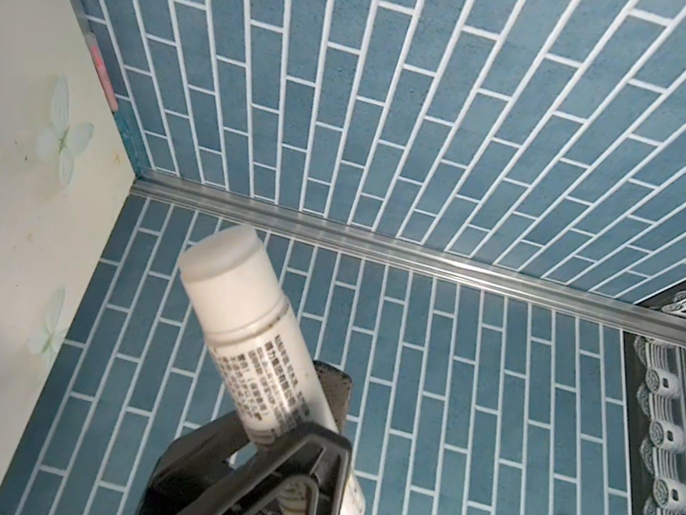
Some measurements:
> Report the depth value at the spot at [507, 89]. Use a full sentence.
Looking through the camera, the spot at [507, 89] is about 538 millimeters away.
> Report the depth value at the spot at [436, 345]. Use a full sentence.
Looking through the camera, the spot at [436, 345] is about 822 millimeters away.
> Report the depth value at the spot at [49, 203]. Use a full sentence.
Looking through the camera, the spot at [49, 203] is about 566 millimeters away.
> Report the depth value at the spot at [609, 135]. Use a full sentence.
Looking through the camera, the spot at [609, 135] is about 561 millimeters away.
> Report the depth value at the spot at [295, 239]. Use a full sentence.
Looking through the camera, the spot at [295, 239] is about 852 millimeters away.
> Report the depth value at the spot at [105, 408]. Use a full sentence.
Looking through the camera, the spot at [105, 408] is about 723 millimeters away.
